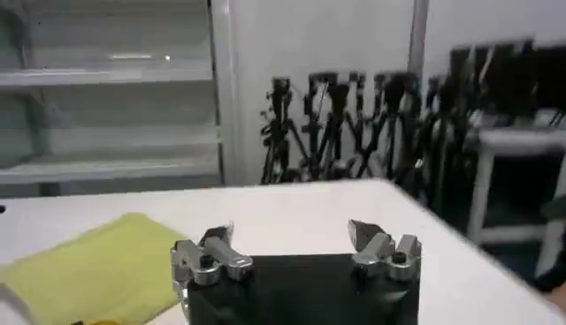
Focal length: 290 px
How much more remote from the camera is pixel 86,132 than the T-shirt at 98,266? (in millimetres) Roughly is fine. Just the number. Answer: 1020
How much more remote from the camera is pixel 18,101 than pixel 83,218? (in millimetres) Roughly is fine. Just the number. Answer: 716
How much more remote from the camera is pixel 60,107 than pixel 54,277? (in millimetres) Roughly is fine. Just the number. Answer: 1001
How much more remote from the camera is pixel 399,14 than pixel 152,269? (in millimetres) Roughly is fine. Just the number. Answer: 1237
